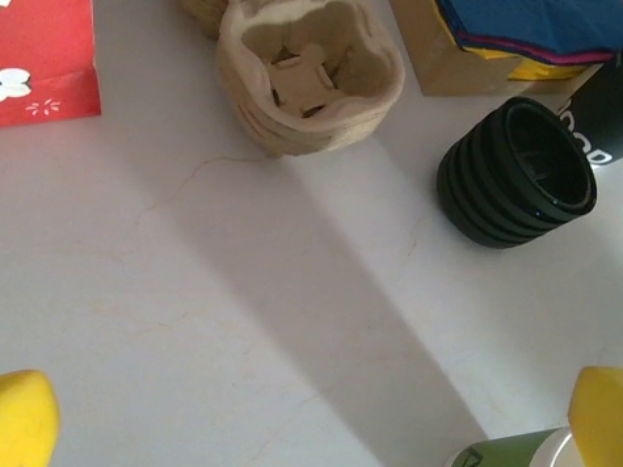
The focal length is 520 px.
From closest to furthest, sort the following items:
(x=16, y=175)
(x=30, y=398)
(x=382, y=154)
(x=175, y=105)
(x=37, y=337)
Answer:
(x=30, y=398), (x=37, y=337), (x=16, y=175), (x=175, y=105), (x=382, y=154)

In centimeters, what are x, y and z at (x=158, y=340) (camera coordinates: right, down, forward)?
(-8.9, 6.1, 30.0)

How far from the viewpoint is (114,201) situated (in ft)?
1.05

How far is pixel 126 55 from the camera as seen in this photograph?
359 millimetres

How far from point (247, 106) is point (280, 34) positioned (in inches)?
2.66

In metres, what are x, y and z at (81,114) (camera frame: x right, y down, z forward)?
(-0.150, -0.078, 0.329)

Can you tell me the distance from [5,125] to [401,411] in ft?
0.99

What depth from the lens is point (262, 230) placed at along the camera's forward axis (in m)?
0.34

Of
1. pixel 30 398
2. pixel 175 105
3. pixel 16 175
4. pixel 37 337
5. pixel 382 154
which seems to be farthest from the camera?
pixel 382 154

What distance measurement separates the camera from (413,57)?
432mm

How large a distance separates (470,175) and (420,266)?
0.240ft

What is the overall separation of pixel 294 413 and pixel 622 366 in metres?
0.26

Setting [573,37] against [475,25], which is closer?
[475,25]

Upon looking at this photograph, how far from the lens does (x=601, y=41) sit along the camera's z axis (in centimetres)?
41.0

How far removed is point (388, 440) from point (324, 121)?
0.20 metres

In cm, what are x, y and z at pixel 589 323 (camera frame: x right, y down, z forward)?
(21.0, 6.8, 39.6)

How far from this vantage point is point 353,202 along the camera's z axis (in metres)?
0.37

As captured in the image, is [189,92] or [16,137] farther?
[189,92]

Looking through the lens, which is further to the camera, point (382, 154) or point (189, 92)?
point (382, 154)

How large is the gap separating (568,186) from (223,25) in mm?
257

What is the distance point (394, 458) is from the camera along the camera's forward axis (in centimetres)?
31.7

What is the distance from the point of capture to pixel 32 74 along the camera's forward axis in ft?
0.89

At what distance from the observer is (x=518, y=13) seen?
39.4 centimetres
